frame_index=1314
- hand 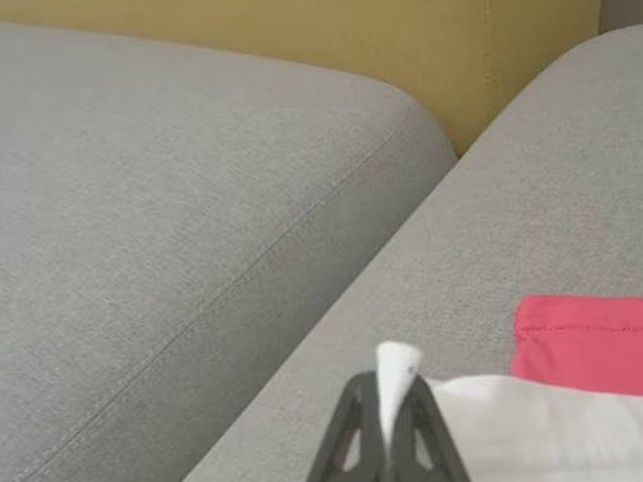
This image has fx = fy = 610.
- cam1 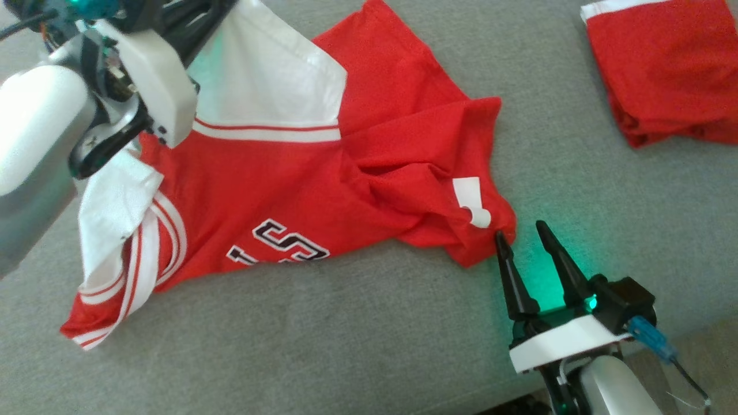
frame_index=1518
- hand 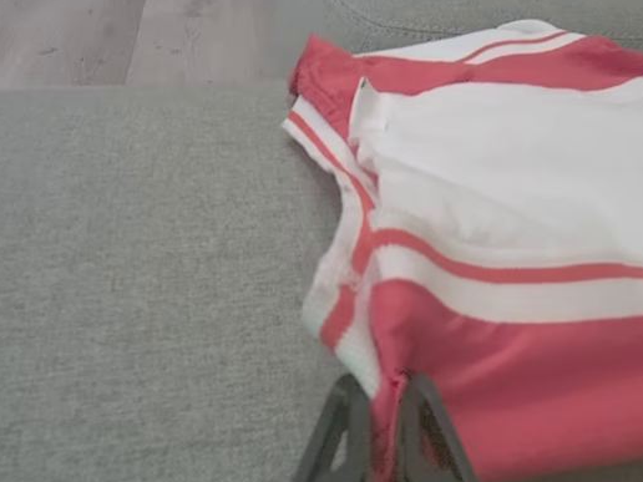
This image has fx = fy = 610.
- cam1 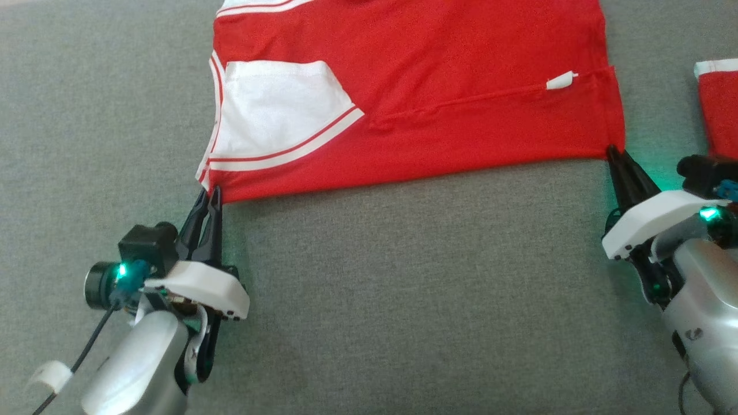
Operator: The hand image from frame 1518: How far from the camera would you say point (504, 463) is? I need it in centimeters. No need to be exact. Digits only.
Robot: 11
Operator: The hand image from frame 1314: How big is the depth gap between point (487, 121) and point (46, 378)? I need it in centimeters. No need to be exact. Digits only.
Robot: 28
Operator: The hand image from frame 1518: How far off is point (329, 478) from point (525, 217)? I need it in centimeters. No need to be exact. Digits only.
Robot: 11
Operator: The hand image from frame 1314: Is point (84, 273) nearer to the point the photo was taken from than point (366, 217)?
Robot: Yes.
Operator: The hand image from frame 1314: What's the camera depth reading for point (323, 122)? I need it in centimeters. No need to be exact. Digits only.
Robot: 55
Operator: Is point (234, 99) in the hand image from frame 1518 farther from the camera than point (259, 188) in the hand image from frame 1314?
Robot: No.
